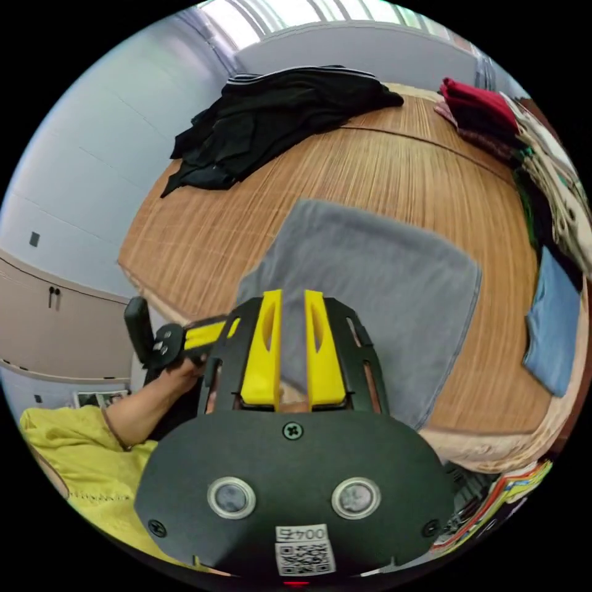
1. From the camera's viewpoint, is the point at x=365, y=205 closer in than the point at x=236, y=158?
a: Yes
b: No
a
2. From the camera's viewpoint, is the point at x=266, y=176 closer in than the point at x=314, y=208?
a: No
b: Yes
a
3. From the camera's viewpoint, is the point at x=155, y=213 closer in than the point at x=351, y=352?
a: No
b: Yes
a
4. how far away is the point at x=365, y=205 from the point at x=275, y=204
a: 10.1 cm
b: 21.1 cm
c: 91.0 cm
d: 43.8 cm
b
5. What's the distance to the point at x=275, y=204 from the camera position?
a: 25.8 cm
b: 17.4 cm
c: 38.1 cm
c
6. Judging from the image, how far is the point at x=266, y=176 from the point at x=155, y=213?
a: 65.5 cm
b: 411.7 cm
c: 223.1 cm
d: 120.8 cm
a
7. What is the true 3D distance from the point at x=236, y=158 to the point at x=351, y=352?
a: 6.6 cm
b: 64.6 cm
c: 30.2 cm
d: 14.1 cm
b
